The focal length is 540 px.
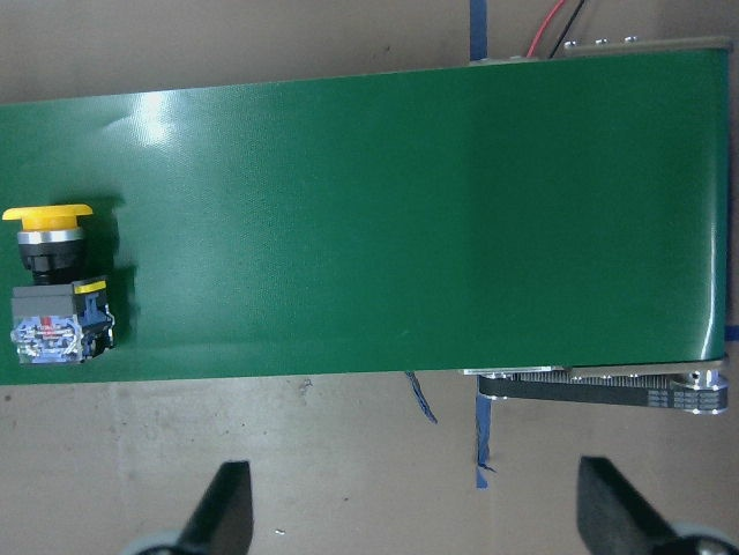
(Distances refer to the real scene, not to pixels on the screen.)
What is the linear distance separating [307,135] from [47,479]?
1.037 feet

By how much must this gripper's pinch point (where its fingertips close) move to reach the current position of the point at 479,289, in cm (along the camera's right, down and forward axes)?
(4.3, -5.2, 11.3)

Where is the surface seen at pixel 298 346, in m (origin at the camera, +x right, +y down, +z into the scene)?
(-0.039, 0.036, 0.284)

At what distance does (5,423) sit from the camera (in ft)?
1.248

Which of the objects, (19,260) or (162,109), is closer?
(162,109)

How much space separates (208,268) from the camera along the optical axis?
28.3 cm

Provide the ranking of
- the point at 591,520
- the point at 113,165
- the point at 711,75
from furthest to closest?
the point at 113,165, the point at 711,75, the point at 591,520

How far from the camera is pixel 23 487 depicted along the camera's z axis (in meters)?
0.386

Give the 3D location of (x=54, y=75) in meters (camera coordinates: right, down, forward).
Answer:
(-0.205, -0.130, 0.345)

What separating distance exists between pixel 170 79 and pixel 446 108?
187mm

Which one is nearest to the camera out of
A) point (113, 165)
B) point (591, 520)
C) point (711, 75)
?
point (591, 520)

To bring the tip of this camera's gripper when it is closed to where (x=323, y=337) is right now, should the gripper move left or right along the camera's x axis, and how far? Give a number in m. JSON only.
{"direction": "left", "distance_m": 0.037}

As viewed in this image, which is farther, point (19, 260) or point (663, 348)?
point (19, 260)

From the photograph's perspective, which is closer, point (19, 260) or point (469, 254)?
point (469, 254)

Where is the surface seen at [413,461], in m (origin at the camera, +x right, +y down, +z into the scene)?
(0.028, 0.124, 0.362)

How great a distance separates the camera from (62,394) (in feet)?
1.229

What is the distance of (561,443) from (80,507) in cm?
34.1

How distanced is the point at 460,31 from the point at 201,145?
0.554ft

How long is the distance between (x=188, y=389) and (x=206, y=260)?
12.6 centimetres

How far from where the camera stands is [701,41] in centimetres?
25.0

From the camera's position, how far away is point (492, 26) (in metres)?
0.322

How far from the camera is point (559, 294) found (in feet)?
0.887

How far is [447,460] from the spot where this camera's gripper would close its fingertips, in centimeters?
21.4

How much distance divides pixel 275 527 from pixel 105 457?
0.426 ft

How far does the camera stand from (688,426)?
346mm

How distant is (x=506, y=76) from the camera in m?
0.259

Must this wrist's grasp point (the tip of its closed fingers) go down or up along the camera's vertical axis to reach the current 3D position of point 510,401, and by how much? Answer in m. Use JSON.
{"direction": "down", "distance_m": 0.024}
